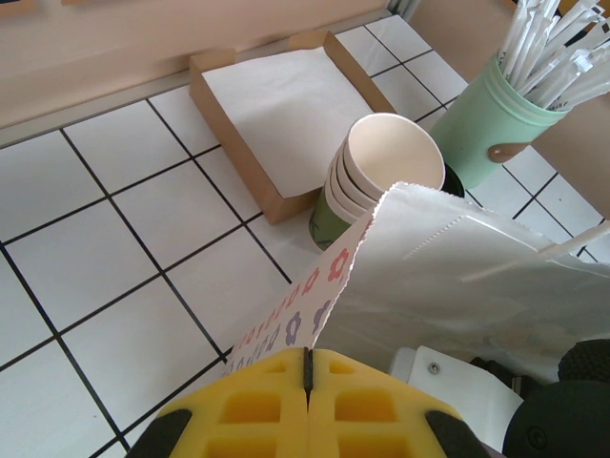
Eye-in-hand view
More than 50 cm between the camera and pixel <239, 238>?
No
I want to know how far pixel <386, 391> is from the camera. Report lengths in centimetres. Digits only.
7.1
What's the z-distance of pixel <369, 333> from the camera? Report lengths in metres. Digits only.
0.254
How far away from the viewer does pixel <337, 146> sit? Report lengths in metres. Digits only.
0.463
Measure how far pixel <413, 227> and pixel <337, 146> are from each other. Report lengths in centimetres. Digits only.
32.5
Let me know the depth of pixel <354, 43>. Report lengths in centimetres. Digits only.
61.2
